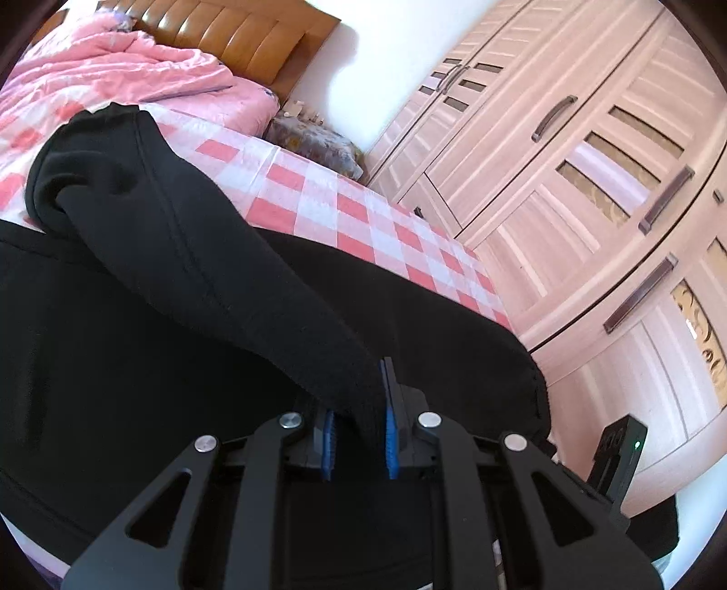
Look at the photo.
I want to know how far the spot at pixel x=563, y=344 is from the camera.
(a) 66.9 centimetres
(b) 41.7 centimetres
(b)
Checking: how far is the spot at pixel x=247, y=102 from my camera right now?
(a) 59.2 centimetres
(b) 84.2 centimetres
(b)
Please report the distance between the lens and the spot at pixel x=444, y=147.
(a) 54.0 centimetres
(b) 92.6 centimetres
(b)
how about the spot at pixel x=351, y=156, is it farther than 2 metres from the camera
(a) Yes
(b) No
(b)
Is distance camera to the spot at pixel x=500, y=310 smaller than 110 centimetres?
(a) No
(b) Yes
(b)
